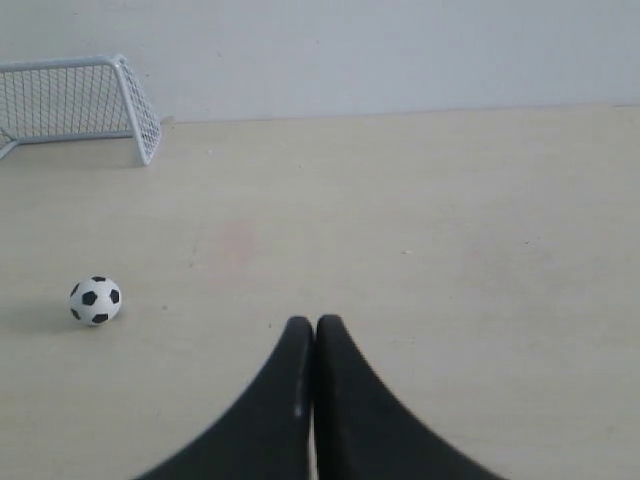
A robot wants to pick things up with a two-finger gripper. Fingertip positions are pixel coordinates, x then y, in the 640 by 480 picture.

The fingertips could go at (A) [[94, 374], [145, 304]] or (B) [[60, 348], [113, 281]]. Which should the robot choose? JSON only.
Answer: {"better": "B", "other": "misses"}

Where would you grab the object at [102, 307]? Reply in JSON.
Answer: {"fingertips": [[61, 329], [138, 296]]}

